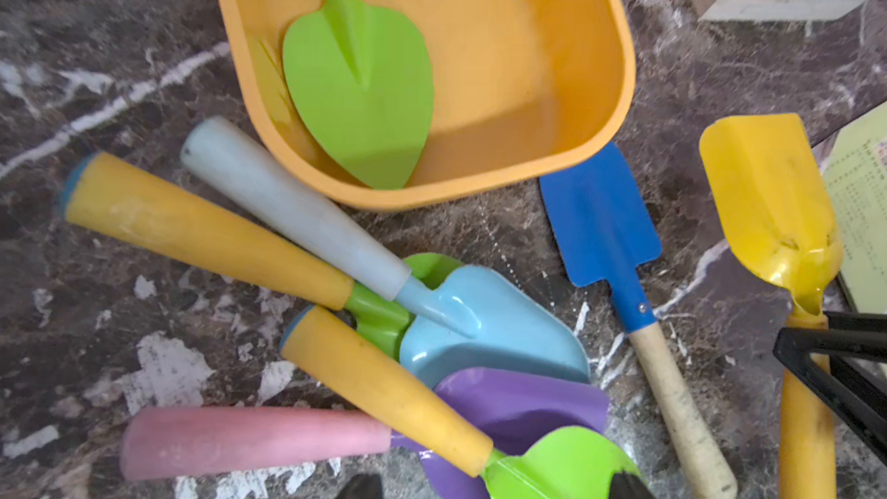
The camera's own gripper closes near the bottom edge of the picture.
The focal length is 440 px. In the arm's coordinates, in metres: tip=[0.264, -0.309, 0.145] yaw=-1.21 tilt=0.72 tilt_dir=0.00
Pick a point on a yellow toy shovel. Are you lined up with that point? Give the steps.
Yellow toy shovel: at (769, 190)
Going straight down, the gripper lands at: (425, 418)
Offset right in the picture ≈ 0.161 m
Offset up in the picture ≈ 0.099 m
Picture right, in the arm's axes = (cos(yaw), sin(yaw)) = (cos(-1.21), sin(-1.21)) = (0.353, -0.936)
Picture up, in the arm's axes = (-sin(yaw), cos(yaw)) = (0.936, 0.353)
Move = offset right · picture right + offset up · picture up = 0.161 · (0.353, -0.936) + 0.099 · (0.936, 0.353) = (0.149, -0.116) m
New position = tip + move = (0.264, -0.309) + (0.149, -0.116) = (0.413, -0.425) m
Length of the move = √(0.149² + (-0.116)²) = 0.189 m
Lined up (within 0.02 m)? 0.189 ≥ 0.02, so no
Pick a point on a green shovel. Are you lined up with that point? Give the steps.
Green shovel: at (353, 50)
Going straight down, the gripper lands at: (425, 418)
Offset right in the picture ≈ -0.039 m
Offset up in the picture ≈ 0.168 m
Picture right, in the arm's axes = (cos(yaw), sin(yaw)) = (cos(-1.21), sin(-1.21)) = (0.353, -0.936)
Picture up, in the arm's axes = (-sin(yaw), cos(yaw)) = (0.936, 0.353)
Move = offset right · picture right + offset up · picture up = -0.039 · (0.353, -0.936) + 0.168 · (0.936, 0.353) = (0.143, 0.096) m
New position = tip + move = (0.264, -0.309) + (0.143, 0.096) = (0.407, -0.213) m
Length of the move = √(0.143² + 0.096²) = 0.172 m
Lined up (within 0.02 m)? 0.172 ≥ 0.02, so no
